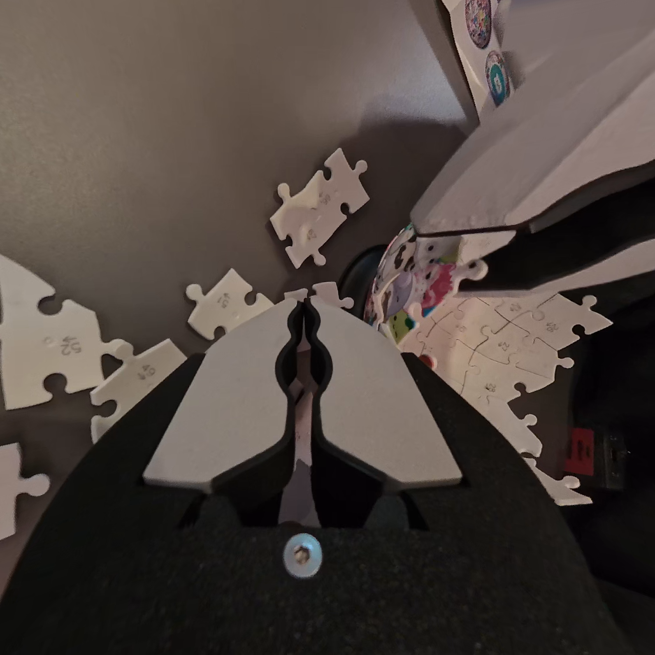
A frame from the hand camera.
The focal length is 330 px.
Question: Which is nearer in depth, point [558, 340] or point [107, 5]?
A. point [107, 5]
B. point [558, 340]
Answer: A. point [107, 5]

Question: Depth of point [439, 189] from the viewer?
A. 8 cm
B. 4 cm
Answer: A. 8 cm

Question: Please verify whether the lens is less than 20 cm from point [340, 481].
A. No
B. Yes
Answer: B. Yes

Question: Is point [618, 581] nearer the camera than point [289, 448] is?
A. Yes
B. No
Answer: B. No

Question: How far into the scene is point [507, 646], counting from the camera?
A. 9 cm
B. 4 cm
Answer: B. 4 cm

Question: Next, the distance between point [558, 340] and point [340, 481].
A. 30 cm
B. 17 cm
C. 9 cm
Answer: B. 17 cm

